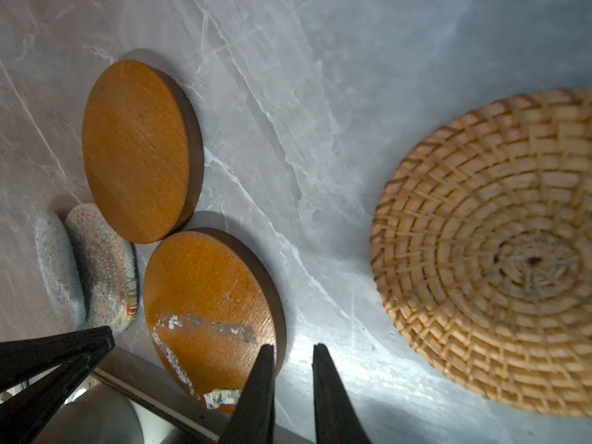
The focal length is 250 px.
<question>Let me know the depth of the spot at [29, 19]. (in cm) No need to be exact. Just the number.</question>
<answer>21</answer>
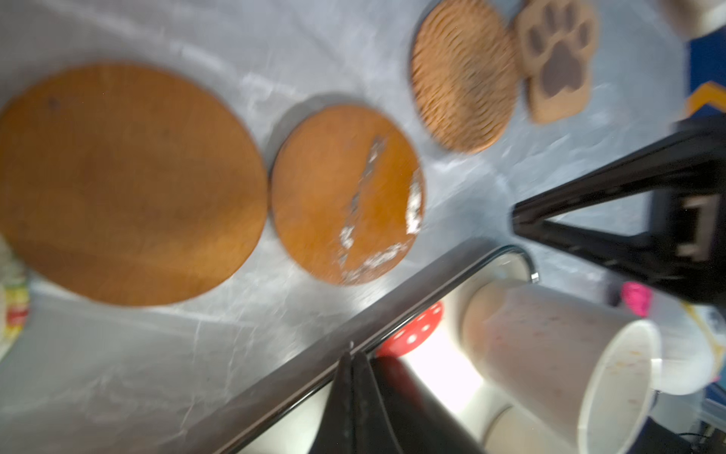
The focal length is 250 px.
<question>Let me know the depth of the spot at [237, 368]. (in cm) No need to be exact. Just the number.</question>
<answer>16</answer>
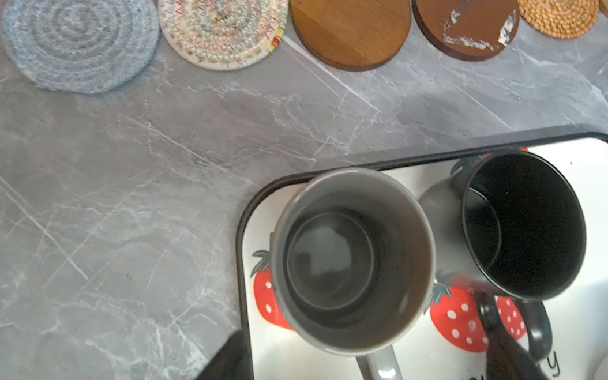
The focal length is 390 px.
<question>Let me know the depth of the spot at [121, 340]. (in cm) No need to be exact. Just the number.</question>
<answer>29</answer>
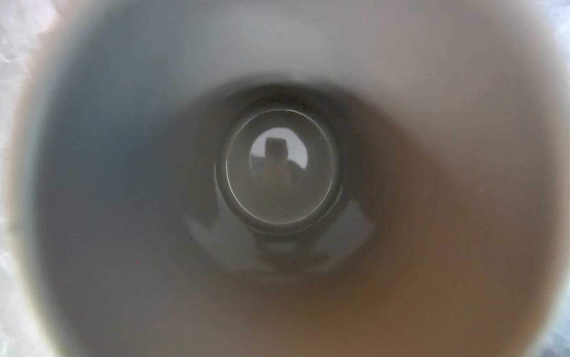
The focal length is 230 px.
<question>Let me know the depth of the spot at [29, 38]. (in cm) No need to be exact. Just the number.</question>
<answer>20</answer>
